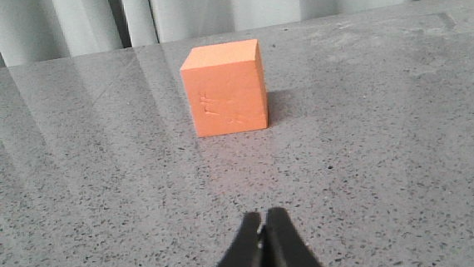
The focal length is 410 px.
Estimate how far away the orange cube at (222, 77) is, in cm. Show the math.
True size ≈ 7.8 cm
Endpoints: (218, 44), (231, 133)
Size in pixels = √((231 − 218)² + (133 − 44)²) = 90 px
Depth = focal length × true size / size in pixels = 410 × 7.8 / 90 = 35.5 cm
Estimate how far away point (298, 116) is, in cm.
35.1
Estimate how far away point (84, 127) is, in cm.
40.4
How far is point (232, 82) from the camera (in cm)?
32.1
